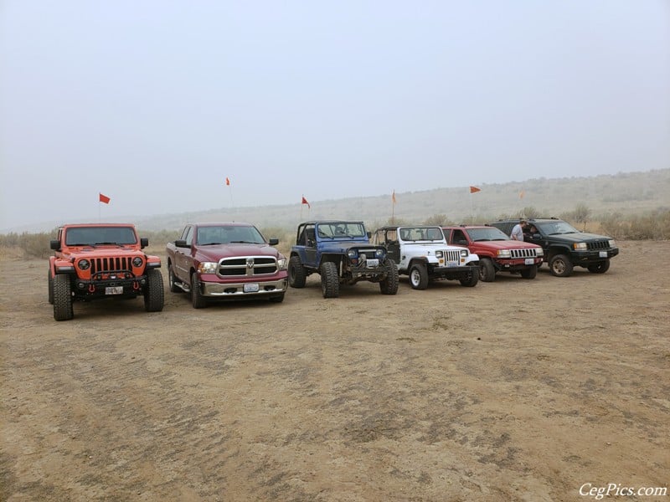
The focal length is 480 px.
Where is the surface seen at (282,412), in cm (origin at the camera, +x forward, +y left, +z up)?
(416, 45, -141)

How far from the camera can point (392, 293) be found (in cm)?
1084

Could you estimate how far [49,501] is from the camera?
293cm

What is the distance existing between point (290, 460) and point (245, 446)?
0.42m

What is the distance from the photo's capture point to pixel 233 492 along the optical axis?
296cm

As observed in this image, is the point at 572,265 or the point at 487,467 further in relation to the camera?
the point at 572,265

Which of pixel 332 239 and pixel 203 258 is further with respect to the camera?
pixel 332 239

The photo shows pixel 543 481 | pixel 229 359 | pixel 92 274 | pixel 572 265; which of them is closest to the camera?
pixel 543 481

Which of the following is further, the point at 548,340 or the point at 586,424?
the point at 548,340

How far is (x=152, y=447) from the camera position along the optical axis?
3586mm

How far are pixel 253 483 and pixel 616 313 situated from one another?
7186 mm

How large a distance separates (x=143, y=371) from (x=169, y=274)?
7.21m

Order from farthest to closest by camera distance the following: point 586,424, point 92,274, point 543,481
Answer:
point 92,274, point 586,424, point 543,481

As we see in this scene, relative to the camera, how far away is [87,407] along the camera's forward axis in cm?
442

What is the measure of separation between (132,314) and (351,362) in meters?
5.42

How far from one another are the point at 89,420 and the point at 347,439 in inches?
89.2

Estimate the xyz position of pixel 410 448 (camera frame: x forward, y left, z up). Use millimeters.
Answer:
(3432, -543, -1418)

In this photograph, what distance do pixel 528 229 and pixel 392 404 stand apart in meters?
11.8

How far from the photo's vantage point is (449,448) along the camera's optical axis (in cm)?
341

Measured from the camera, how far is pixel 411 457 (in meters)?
3.31

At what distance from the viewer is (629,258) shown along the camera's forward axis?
653 inches

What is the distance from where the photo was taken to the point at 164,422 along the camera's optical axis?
159 inches

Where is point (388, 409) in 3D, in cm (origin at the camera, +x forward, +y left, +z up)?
(414, -46, -137)
